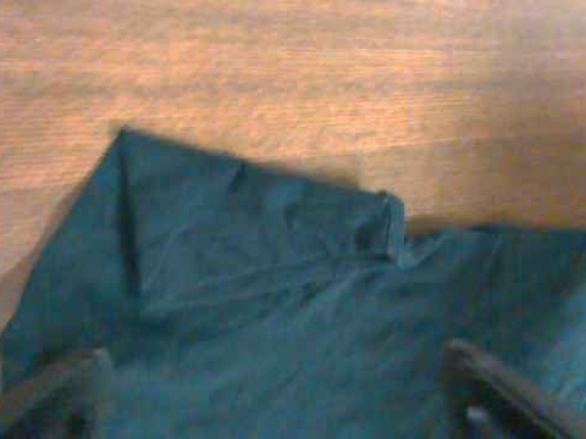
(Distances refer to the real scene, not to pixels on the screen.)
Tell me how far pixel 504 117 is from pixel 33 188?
0.286 metres

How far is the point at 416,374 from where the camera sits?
0.232m

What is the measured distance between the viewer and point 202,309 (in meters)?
0.186

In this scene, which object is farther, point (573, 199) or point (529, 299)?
point (573, 199)

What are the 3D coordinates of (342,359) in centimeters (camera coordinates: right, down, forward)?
(2.6, 7.5, 21.4)

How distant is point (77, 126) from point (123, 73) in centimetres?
3.2

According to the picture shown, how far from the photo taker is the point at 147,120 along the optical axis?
7.14 inches

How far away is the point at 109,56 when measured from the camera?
17.6 cm

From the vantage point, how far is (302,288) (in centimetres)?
20.8

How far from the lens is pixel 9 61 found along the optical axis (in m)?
0.160

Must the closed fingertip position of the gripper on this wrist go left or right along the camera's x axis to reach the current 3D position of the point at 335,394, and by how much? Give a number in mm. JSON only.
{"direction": "right", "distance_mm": 27}

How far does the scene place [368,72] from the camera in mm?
233

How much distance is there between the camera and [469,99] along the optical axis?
0.265m

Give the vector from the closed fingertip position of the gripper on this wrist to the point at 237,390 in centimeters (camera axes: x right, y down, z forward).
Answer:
(-2.2, 4.9, 9.5)

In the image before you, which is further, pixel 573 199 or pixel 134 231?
pixel 573 199

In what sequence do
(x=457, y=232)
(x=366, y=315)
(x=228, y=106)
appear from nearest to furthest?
(x=228, y=106) → (x=366, y=315) → (x=457, y=232)

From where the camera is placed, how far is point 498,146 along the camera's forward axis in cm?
27.3

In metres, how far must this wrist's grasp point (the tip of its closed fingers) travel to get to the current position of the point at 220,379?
0.105

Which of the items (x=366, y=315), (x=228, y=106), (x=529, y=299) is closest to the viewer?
(x=228, y=106)

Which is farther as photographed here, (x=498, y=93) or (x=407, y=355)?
(x=498, y=93)

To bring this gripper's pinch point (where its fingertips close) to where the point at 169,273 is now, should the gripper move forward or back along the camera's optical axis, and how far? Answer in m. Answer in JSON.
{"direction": "forward", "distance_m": 0.086}

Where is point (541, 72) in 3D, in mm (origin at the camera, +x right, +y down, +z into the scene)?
(183, -108, 296)

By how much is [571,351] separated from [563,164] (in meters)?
0.137

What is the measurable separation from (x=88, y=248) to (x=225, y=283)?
0.207 ft

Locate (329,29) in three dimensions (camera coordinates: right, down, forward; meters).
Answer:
(0.020, -0.107, 0.225)

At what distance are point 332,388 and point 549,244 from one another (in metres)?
0.191

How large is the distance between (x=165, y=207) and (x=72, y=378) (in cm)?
11.2
